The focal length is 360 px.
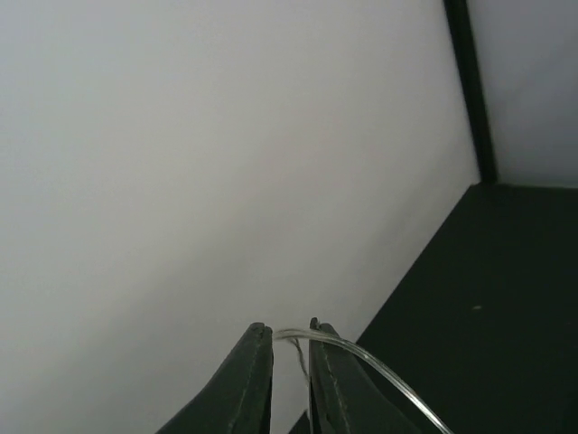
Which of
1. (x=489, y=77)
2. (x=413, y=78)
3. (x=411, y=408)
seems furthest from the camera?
(x=489, y=77)

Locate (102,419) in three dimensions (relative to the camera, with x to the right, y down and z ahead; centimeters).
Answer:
(-18.9, 20.1, 35.2)

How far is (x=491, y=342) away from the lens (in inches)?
19.52

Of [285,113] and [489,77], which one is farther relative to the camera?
[489,77]

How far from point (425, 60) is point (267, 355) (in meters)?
0.661

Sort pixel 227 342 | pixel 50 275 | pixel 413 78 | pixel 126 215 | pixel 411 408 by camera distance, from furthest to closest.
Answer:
pixel 413 78
pixel 411 408
pixel 227 342
pixel 126 215
pixel 50 275

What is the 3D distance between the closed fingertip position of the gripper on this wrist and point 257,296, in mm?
367

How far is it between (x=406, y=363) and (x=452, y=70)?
0.542m

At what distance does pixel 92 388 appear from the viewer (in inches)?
13.48

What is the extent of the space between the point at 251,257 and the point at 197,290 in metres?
0.078

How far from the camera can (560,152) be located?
0.683 metres

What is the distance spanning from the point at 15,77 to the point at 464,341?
0.602 metres

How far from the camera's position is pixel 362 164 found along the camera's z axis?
547mm

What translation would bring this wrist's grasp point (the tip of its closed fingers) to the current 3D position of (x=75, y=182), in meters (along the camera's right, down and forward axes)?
(-0.191, -0.066, 0.216)

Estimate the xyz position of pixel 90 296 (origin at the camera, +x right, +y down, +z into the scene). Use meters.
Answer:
(-0.188, 0.072, 0.331)

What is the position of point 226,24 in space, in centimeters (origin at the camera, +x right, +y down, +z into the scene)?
(-6.9, -21.0, 38.0)

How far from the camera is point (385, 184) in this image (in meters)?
0.588

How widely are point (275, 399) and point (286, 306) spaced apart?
0.134 metres

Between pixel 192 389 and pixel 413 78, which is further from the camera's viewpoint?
pixel 413 78

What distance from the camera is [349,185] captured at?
535 millimetres

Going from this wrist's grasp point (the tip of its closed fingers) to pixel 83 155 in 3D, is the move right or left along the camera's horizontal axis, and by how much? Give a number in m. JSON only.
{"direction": "left", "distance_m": 0.185}

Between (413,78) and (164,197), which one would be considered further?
(413,78)

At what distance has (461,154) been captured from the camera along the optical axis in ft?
2.422

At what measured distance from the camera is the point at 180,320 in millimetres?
391

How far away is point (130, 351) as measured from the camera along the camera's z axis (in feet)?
1.186

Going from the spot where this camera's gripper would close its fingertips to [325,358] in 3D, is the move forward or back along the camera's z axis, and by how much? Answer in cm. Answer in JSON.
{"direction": "back", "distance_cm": 2.4}

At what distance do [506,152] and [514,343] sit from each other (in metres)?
0.447
